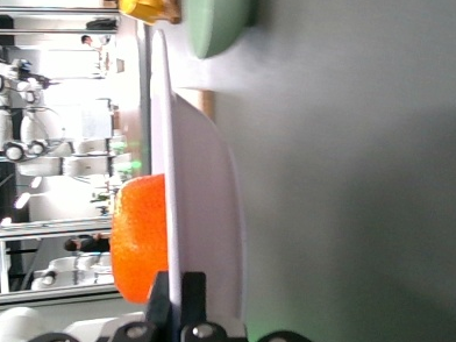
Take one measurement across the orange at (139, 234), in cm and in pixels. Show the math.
True size ≈ 5.8 cm
Edges: (139, 177), (139, 301)
Apparent size = 301 − 177 = 124 px
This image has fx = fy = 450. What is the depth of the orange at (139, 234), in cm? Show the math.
Distance = focal length × true size ÷ apparent size = 450 × 5.8 ÷ 124 = 21.0 cm
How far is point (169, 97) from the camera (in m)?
0.18
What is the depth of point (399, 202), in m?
0.26
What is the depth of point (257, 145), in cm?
49.5
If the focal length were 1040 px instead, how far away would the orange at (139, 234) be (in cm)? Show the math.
Distance = focal length × true size ÷ apparent size = 1040 × 5.8 ÷ 124 = 48.6 cm
